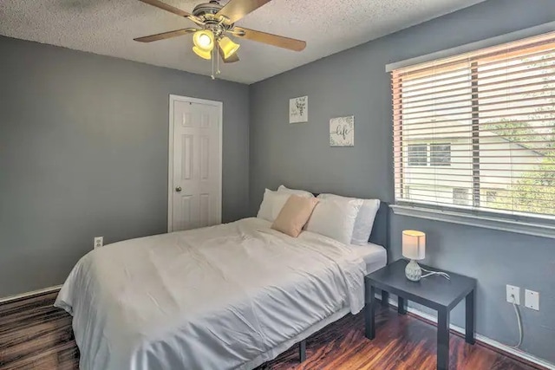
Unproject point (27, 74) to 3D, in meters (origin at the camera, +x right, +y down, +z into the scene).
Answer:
(-2.35, -1.03, 2.73)

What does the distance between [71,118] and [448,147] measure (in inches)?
138

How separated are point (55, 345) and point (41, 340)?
0.14 meters

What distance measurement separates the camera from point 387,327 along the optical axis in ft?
7.46

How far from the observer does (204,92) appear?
3.81m

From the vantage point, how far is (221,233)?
2.78 m

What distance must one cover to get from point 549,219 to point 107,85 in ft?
13.1

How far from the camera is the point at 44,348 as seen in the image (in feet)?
6.60

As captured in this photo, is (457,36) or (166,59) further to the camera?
(166,59)

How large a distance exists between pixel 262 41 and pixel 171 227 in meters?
2.58

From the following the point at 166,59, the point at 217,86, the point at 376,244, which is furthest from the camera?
the point at 217,86

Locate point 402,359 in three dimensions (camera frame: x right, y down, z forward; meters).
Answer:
(0.83, 1.15, 1.92)

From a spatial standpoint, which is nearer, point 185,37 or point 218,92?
point 185,37

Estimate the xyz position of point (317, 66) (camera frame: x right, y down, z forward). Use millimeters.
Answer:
(451, -1329, 3252)

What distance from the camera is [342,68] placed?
298cm

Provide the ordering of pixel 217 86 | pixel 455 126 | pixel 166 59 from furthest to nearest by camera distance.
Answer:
pixel 217 86, pixel 166 59, pixel 455 126

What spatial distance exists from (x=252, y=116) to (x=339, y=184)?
6.03 ft

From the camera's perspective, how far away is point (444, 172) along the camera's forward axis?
7.49ft

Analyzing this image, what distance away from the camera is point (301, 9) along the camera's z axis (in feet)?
7.09

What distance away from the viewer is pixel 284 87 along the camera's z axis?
3.70 metres

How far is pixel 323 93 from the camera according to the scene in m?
3.20

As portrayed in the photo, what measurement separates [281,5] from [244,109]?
2207 mm

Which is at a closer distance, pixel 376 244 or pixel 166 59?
pixel 376 244
